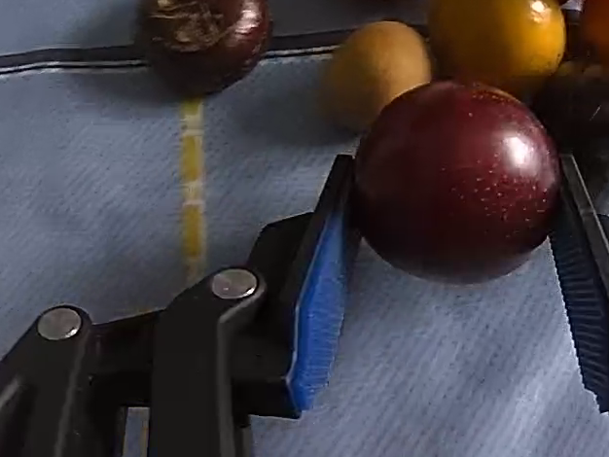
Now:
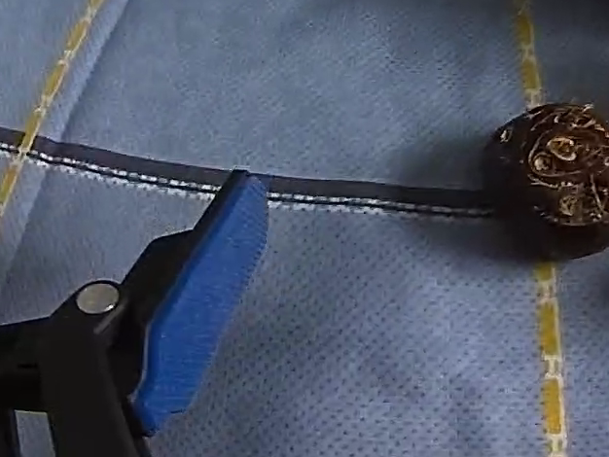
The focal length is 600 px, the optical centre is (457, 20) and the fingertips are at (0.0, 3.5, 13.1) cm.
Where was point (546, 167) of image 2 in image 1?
[170, 3]
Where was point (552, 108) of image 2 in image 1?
out of view
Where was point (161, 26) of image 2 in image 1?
out of view
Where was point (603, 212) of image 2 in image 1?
[216, 36]
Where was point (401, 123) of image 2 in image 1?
[85, 1]
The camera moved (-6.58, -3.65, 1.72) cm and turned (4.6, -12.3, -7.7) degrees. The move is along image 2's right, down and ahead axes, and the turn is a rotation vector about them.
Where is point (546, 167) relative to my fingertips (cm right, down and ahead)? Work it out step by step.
Same point in image 1: (170, 3)
Lens distortion: too large to triangulate
Depth ≈ 14.5 cm
Right of the camera ≈ 2.2 cm
Down from the camera ≈ 3.7 cm
Offset = (right, down, depth) − fingertips = (2.2, 3.7, 14.5) − (0.0, 3.5, 13.1) = (2.2, 0.2, 1.4) cm
Between the fingers? maybe
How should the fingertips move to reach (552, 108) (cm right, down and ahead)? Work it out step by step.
Same point in image 1: out of view, so can't triangulate
Depth ≈ 16.0 cm
Right of the camera = (x − centre x) × depth ÷ focal length = (552 − 457) × 16.0 ÷ 600 = 2.5 cm
Down from the camera = (y − centre y) × depth ÷ focal length = (108 − 20) × 16.0 ÷ 600 = 2.3 cm
Offset = (right, down, depth) − fingertips = (2.5, 2.3, 16.0) − (0.0, 3.5, 13.1) = (2.5, -1.2, 2.9) cm
Between the fingers? no
